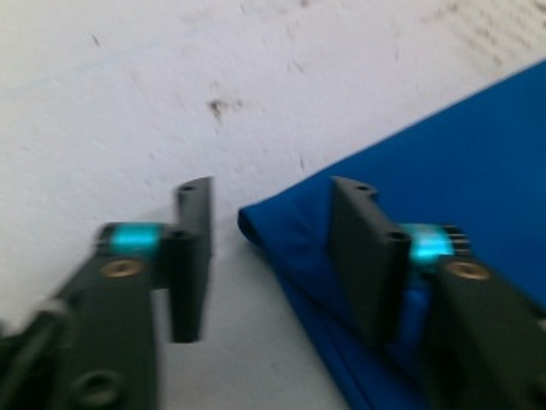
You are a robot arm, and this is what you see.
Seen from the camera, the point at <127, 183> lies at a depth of 4.7 inches.
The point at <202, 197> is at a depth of 3.5 inches.
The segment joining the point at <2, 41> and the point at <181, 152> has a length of 3.4 inches.
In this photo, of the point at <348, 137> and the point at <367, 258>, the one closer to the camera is the point at <367, 258>.
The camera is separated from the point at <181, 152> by 5.0 inches.
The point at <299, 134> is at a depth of 5.5 inches.
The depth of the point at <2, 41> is 5.3 inches.
